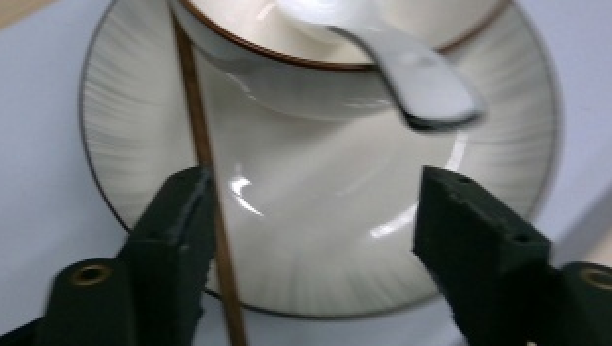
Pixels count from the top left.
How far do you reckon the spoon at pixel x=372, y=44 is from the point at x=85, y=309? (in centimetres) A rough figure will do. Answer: 9
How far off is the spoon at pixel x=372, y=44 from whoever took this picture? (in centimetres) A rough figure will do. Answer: 11
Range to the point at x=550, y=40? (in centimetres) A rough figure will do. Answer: 22
